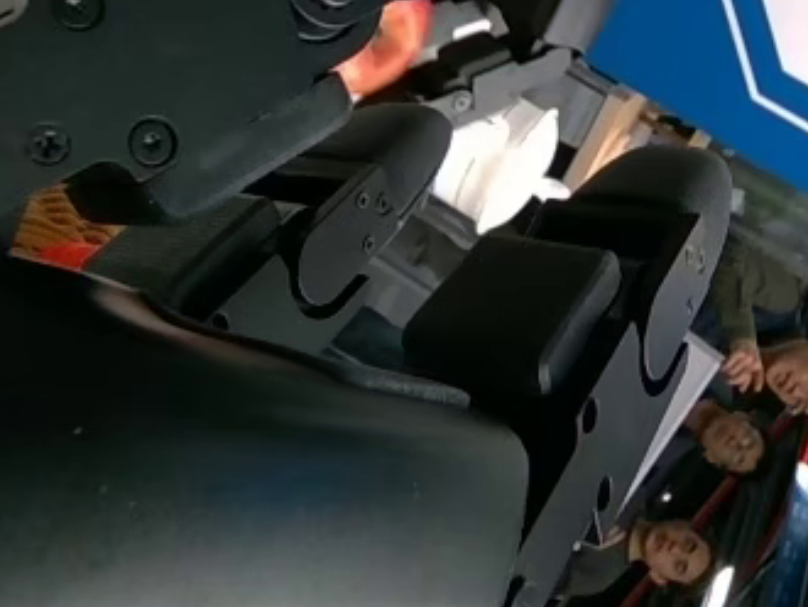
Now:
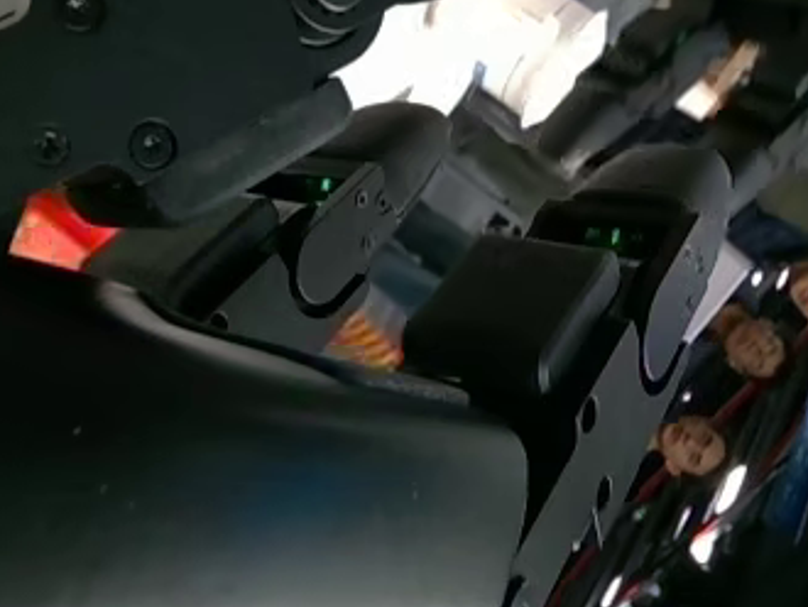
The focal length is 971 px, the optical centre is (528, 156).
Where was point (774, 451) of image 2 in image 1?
[760, 548]
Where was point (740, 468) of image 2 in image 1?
[727, 570]
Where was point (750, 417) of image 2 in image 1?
[732, 515]
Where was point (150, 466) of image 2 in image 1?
on the gripper
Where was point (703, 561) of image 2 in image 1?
out of view
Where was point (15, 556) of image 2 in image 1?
on the gripper
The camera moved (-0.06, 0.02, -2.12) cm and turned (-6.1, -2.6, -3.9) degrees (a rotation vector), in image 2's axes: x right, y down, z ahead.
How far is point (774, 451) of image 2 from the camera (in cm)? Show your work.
Match in image 1: (760, 548)
Lens distortion: small
Without the rotation = (760, 548) rotated by (6.1, 2.6, 3.9) degrees = (774, 452)
Parallax in y = 452 - 451 = 1 px, too small to triangulate
Depth ~ 469.7 cm
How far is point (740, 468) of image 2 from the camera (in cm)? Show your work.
Match in image 1: (727, 570)
Lens distortion: small
Without the rotation = (727, 570) rotated by (6.1, 2.6, 3.9) degrees = (740, 469)
Parallax in y = 469 - 468 = 1 px, too small to triangulate
Depth ~ 471.4 cm
